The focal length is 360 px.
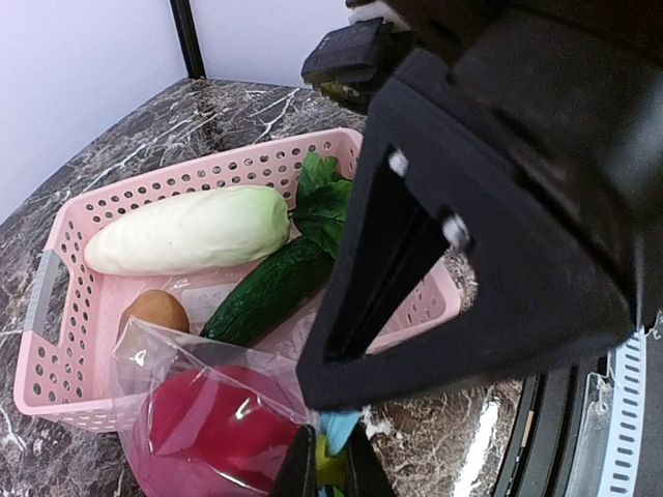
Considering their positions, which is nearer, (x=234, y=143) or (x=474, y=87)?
(x=474, y=87)

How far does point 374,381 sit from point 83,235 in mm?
336

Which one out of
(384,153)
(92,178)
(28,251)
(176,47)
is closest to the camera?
(384,153)

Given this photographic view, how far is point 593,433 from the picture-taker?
192mm

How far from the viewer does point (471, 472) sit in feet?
0.639

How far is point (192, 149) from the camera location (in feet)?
1.527

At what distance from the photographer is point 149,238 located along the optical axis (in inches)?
10.24

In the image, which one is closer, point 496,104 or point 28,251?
point 496,104

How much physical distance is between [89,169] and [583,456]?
687 millimetres

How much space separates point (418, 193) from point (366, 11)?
8.1 centimetres

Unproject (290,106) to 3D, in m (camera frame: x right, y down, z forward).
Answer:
(-0.049, -0.224, 0.523)

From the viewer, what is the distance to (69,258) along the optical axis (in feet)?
0.869

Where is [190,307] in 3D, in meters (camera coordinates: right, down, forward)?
(-0.114, 0.049, 0.291)

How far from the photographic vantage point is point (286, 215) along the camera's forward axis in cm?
27.9

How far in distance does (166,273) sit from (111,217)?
0.097m

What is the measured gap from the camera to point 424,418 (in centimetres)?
22.5

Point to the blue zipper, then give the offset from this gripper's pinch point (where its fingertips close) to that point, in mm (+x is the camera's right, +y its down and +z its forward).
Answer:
(338, 422), offset (2, -10, -9)

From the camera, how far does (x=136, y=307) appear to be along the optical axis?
0.225 m
